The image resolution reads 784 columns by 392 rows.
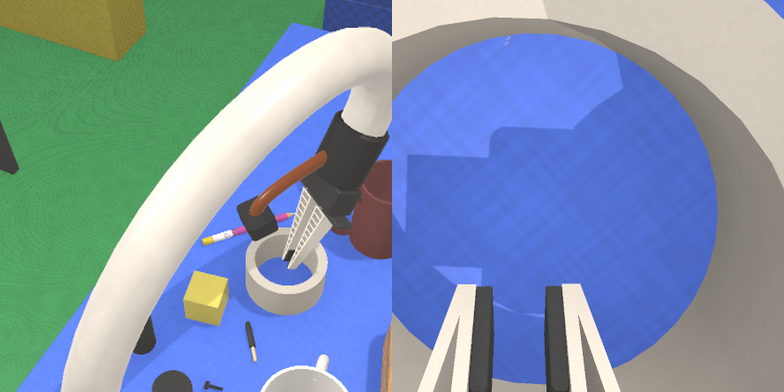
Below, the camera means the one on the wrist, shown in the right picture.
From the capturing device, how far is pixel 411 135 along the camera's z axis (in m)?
0.121

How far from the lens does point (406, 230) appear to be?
126mm

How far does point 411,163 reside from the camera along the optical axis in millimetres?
123

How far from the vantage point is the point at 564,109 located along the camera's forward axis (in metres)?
0.121

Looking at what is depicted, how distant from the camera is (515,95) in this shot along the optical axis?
12.0 centimetres

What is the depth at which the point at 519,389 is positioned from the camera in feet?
0.433

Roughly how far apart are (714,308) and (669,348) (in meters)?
0.015

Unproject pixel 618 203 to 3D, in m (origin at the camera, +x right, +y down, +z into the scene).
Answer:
(0.006, 0.002, 0.126)

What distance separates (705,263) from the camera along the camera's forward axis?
0.129m

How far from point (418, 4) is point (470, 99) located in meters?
0.050

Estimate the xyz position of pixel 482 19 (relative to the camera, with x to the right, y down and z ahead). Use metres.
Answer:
(-0.013, -0.021, 0.072)

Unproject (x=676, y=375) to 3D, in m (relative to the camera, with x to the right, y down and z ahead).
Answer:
(0.017, 0.034, 0.116)

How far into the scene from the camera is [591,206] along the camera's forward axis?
4.95 inches

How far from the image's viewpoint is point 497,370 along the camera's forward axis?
13.4 cm
